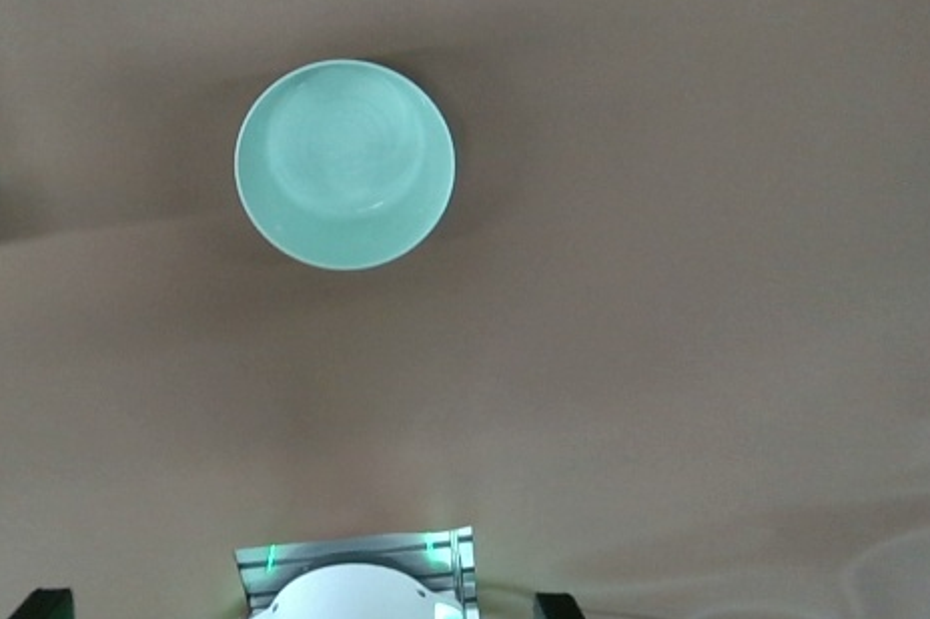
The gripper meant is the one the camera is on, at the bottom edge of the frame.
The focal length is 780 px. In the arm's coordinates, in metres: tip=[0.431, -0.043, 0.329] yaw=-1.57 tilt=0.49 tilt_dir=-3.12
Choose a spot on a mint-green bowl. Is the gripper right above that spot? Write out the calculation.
Mint-green bowl: pixel (343, 151)
Where the gripper would land: (330, 102)
Gap right in the image ≈ 0.007 m
Gap up in the image ≈ -0.030 m
Image right, in the arm's axes = (cos(yaw), sin(yaw)) = (cos(-1.57), sin(-1.57)) = (0.001, -1.000)
Image up, in the arm's axes = (-sin(yaw), cos(yaw)) = (1.000, 0.001)
Move = gap right × image right + gap up × image up = 0.007 × (0.001, -1.000) + (-0.030) × (1.000, 0.001) = (-0.030, -0.007) m
New position = tip + move = (0.431, -0.043) + (-0.030, -0.007) = (0.401, -0.050) m
Distance to move = √((-0.030)² + (-0.007)²) = 0.031 m
Lined up (within 0.02 m)? 0.031 ≥ 0.02, so no
